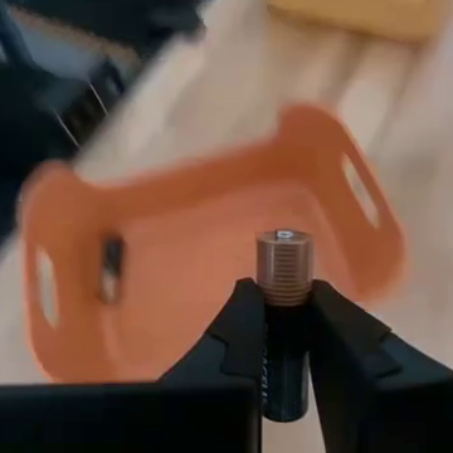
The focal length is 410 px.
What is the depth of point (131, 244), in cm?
30.5
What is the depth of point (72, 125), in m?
0.33
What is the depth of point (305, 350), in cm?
9.7
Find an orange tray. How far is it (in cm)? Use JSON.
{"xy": [218, 239], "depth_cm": 30.4}
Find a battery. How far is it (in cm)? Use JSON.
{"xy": [283, 267], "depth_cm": 9.6}
